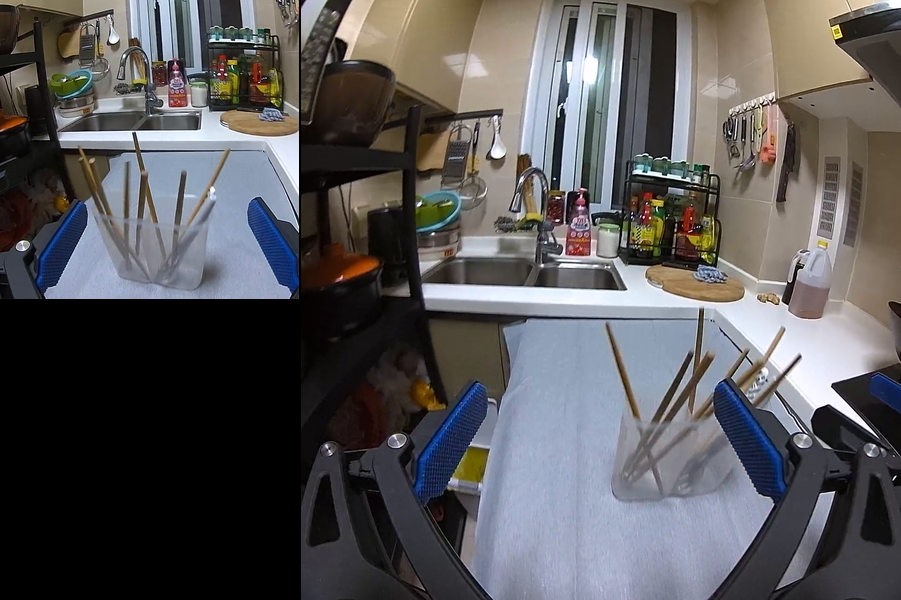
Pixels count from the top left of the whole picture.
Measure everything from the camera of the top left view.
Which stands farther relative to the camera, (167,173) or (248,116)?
(248,116)

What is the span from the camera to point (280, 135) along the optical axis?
660 mm

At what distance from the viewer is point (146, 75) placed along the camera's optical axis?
3.549 ft

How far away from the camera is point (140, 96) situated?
4.203 feet

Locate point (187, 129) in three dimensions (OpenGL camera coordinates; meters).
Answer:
(0.168, 0.089, -0.924)

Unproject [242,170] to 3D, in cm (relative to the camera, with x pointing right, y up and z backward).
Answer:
(26.4, -6.1, -56.3)

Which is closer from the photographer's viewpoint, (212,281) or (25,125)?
(212,281)

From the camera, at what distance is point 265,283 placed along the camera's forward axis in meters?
0.247

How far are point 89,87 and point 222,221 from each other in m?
1.077

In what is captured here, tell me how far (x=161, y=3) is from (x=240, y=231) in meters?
1.334

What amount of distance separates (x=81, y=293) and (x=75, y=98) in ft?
3.568

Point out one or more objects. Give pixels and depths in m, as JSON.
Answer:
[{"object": "sink", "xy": [139, 121], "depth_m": 1.074}]

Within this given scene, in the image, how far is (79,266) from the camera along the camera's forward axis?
1.094ft

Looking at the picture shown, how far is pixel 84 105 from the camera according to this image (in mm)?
1224

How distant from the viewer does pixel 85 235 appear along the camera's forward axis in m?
0.409

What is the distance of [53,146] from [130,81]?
2.030 feet

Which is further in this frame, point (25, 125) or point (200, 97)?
point (200, 97)

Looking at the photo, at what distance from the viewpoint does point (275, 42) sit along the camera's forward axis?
889 millimetres
